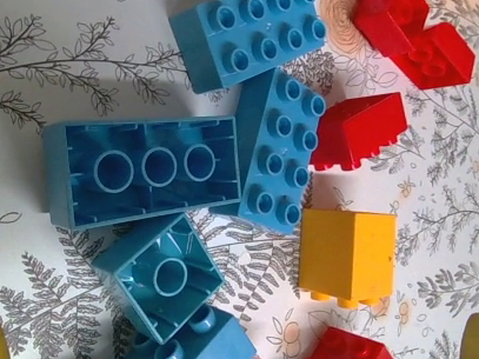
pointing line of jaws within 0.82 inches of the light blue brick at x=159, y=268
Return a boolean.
false
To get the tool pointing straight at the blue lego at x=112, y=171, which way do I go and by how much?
left 1.5 inches, up 0.3 inches
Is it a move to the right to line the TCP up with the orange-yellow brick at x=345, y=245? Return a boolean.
true
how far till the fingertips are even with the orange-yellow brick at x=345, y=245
3.9 inches
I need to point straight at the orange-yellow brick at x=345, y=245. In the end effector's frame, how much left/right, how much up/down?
right 2.0 inches, down 1.8 inches
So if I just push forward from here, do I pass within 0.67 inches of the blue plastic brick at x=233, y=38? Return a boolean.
false
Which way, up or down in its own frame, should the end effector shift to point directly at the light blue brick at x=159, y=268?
down
